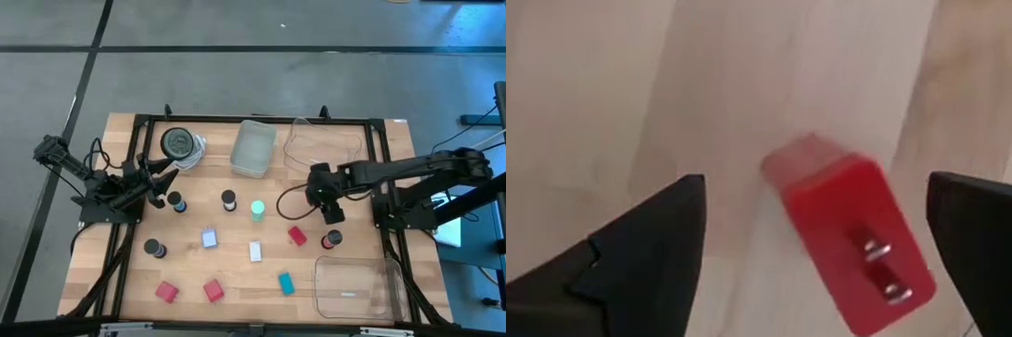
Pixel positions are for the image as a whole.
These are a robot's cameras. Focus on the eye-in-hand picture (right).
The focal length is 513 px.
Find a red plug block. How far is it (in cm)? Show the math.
Location: (843, 229)
Edges: (807, 252), (896, 202)
Apparent span = √((896 - 807)² + (252 - 202)²) = 102 px
Real span ≈ 2.7 cm
Depth = focal length × real span / apparent span = 513 × 2.7 / 102 = 13.6 cm
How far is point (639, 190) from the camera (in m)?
0.179
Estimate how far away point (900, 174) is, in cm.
19.5
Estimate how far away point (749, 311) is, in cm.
19.1
